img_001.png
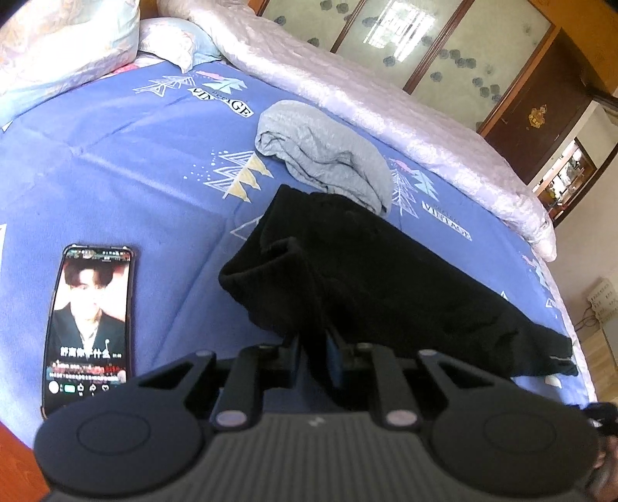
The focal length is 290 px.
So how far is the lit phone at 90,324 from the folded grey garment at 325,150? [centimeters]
39.3 centimetres.
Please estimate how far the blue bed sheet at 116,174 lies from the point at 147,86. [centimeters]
33.7 centimetres.
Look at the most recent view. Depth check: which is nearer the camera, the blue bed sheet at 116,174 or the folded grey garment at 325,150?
The blue bed sheet.
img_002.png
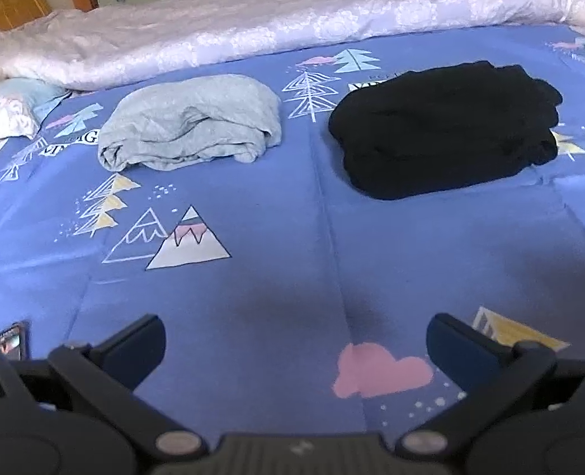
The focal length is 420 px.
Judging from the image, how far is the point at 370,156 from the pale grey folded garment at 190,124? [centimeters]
26.2 centimetres.
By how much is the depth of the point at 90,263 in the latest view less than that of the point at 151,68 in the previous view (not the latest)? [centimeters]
9.1 centimetres.
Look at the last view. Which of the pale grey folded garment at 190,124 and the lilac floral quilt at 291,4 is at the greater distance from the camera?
The lilac floral quilt.
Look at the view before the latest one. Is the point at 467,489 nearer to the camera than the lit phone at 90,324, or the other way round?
The point at 467,489.
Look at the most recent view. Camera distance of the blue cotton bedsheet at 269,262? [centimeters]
37.9 centimetres.
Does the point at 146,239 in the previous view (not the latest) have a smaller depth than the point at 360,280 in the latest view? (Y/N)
Y.
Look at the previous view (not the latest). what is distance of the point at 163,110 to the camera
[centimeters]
41.7 centimetres.
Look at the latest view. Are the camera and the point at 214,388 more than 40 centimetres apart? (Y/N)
N.
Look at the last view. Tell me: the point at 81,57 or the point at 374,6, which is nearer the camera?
The point at 374,6.
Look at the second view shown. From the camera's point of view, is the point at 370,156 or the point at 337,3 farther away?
The point at 337,3.
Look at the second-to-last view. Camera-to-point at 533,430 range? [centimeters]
4.5 centimetres.
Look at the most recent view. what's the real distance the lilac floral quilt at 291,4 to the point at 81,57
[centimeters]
58.2 centimetres.
